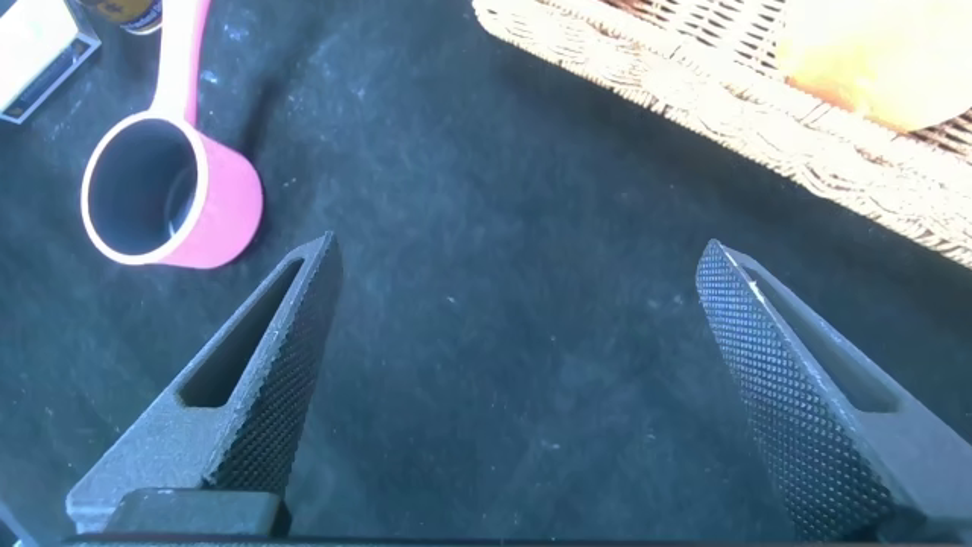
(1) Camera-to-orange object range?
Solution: The estimated depth of the orange object from the camera is 18.9 cm.
